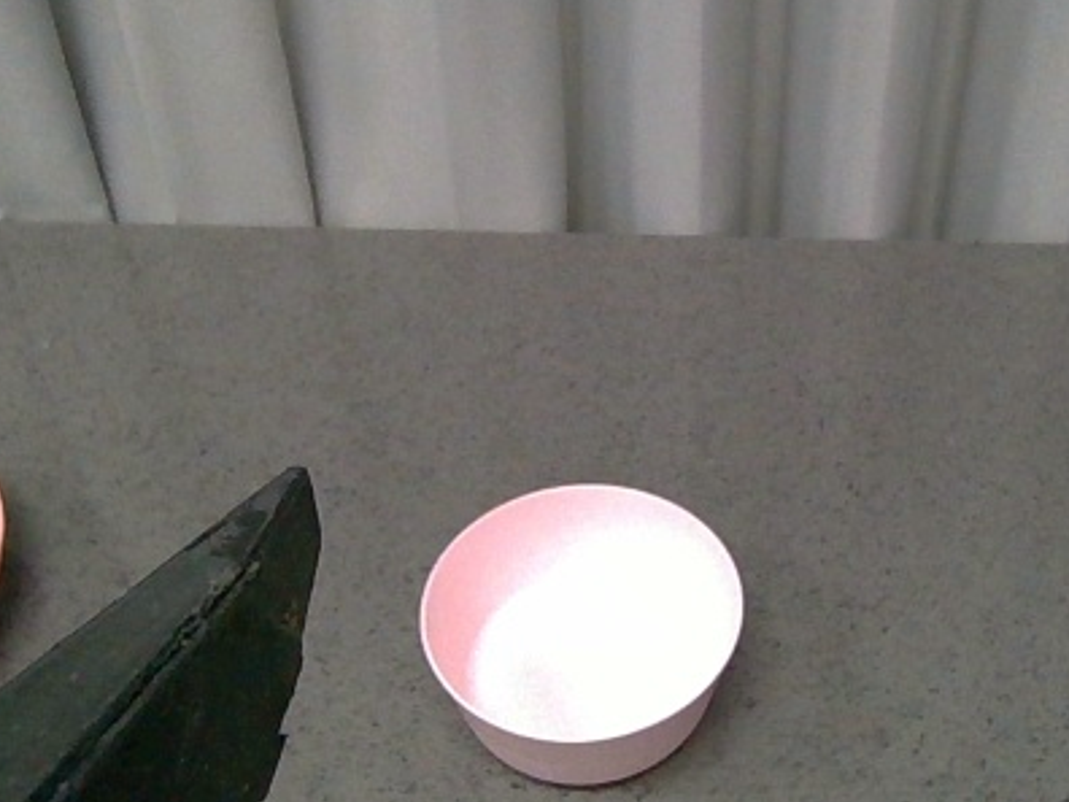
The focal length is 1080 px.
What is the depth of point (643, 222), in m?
0.757
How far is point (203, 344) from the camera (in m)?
0.622
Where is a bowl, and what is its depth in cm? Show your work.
Pixel: (584, 606)
Edges: (507, 502), (674, 752)
Size in pixels = sqrt((674 - 507)^2 + (752 - 502)^2) = 301 px
True size: about 12.3 cm
Distance from the camera = focal length * true size / size in pixels = 1080 * 12.3 / 301 = 44.1 cm
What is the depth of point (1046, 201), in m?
0.736
